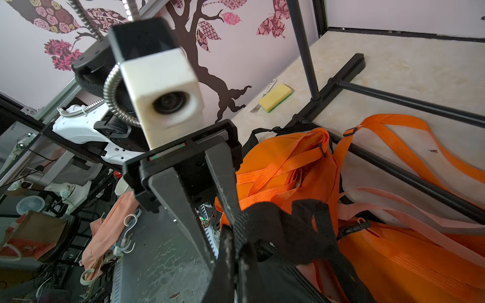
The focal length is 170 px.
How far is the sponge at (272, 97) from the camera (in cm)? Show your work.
Real size ≈ 11.9 cm
Edges: (262, 107), (287, 86)
Size in the image = √((287 − 262)² + (107 − 86)²) = 33 px
Depth = focal length × real size / size in the image = 170 × 11.9 / 33 = 61.3 cm
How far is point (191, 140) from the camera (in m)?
0.153
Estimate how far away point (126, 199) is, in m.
0.707
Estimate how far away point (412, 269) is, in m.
0.271
